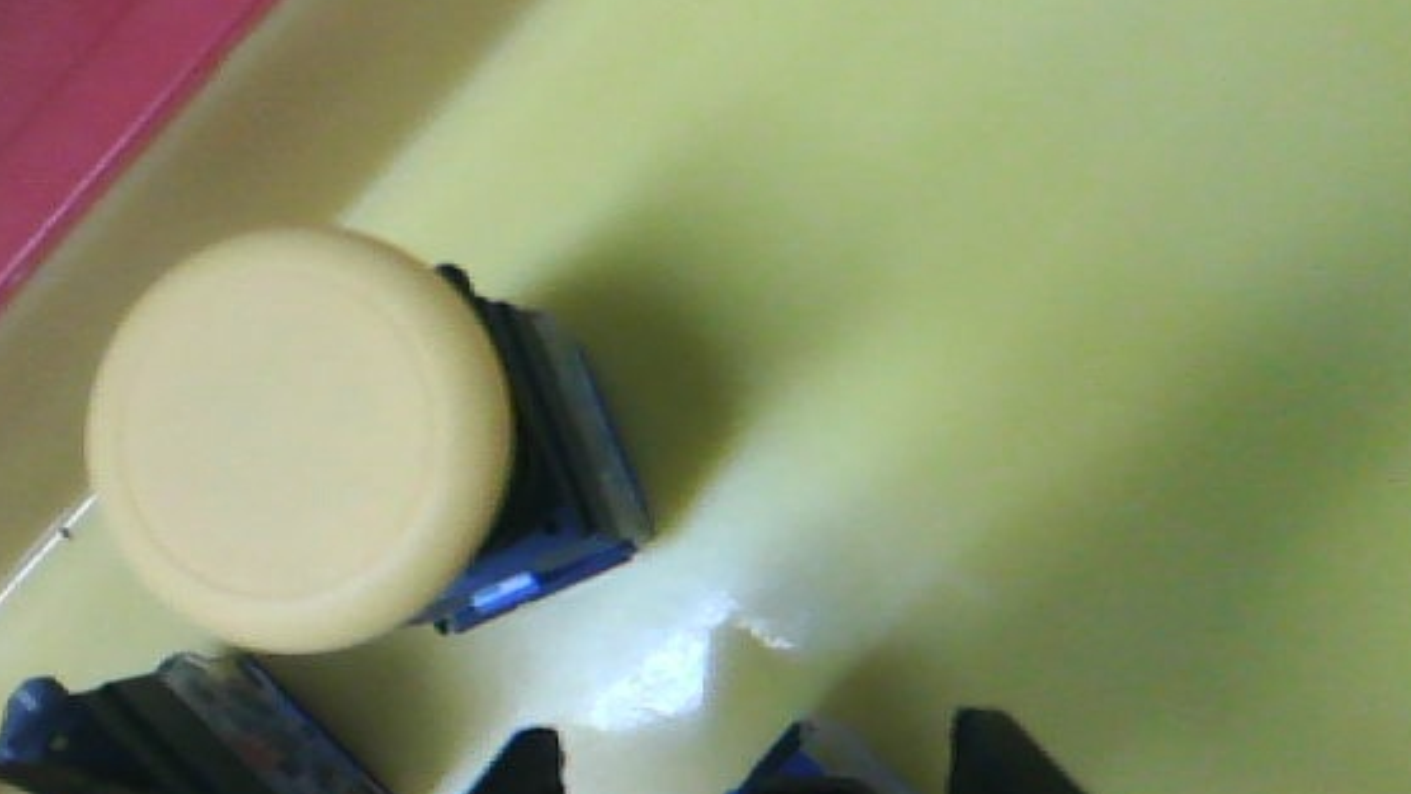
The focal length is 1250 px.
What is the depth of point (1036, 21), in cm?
18.0
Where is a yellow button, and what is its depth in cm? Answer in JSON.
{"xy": [305, 429], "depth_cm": 11.1}
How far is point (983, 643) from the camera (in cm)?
17.6
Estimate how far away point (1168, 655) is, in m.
0.172
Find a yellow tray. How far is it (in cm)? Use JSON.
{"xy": [1059, 280], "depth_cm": 17.7}
